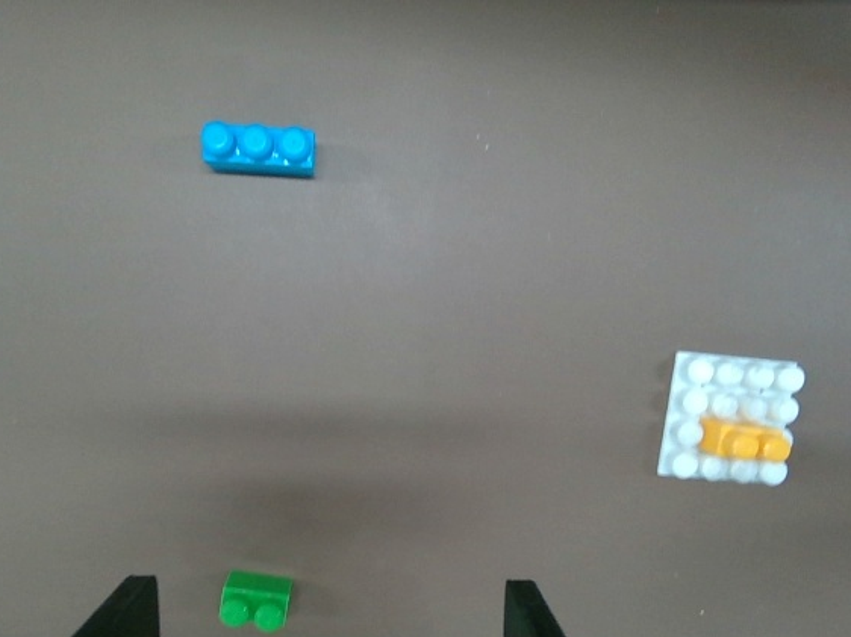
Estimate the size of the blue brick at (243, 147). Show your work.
Physical span: about 9.2 cm
Opposite edges: (202, 145), (314, 153)
Apparent span = sqrt((314 - 202)^2 + (153 - 145)^2) = 112 px
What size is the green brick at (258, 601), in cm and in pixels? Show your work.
Physical span: about 6.3 cm
Opposite edges: (221, 597), (289, 606)
Apparent span = sqrt((289 - 221)^2 + (606 - 597)^2) = 69 px
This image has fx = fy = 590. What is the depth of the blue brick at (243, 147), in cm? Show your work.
Depth = focal length * physical span / apparent span = 590 * 9.2 / 112 = 48.5 cm
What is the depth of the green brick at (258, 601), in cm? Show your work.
Depth = focal length * physical span / apparent span = 590 * 6.3 / 69 = 53.9 cm
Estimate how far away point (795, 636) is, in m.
0.63
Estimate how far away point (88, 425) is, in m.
0.56
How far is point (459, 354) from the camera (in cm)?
57.0
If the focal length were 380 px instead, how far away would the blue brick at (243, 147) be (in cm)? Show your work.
Depth = focal length * physical span / apparent span = 380 * 9.2 / 112 = 31.2 cm
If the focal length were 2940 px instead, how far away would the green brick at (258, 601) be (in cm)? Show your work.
Depth = focal length * physical span / apparent span = 2940 * 6.3 / 69 = 268.4 cm
